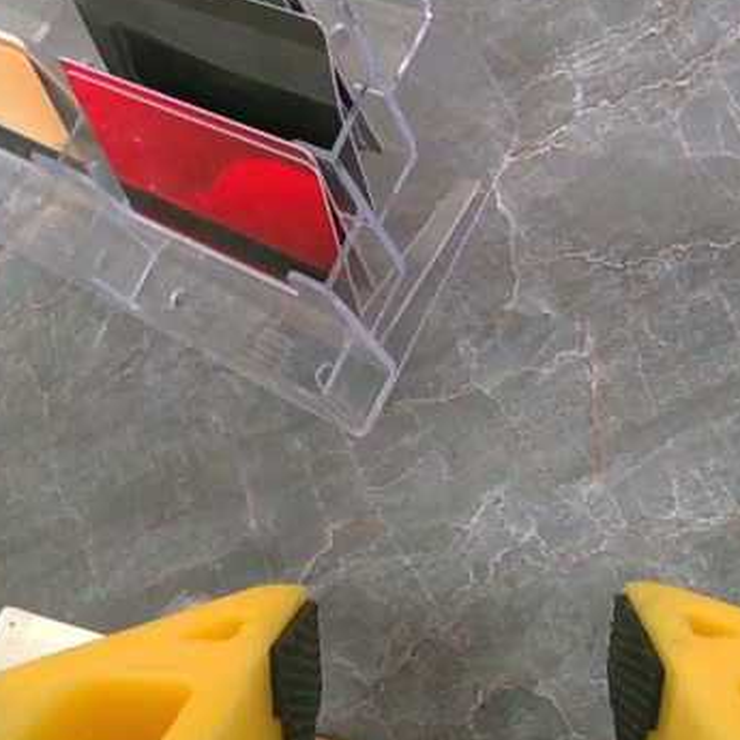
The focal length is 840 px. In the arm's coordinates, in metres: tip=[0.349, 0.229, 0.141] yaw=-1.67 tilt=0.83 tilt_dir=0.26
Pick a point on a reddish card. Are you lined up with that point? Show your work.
Reddish card: at (230, 185)
Where the gripper would land if it went straight down: (644, 594)
Offset right in the image ≈ -0.085 m
Offset up in the image ≈ 0.096 m
Image right, in the arm's axes = (cos(yaw), sin(yaw)) = (cos(-1.67), sin(-1.67)) = (-0.099, -0.995)
Image up, in the arm's axes = (-sin(yaw), cos(yaw)) = (0.995, -0.099)
Move = offset right · image right + offset up · image up = -0.085 · (-0.099, -0.995) + 0.096 · (0.995, -0.099) = (0.104, 0.075) m
Goal = tip + move = (0.349, 0.229) + (0.104, 0.075) = (0.453, 0.304) m
Length of the move = √(0.104² + 0.075²) = 0.128 m
Lined up (within 0.02 m)? 0.128 ≥ 0.02, so no
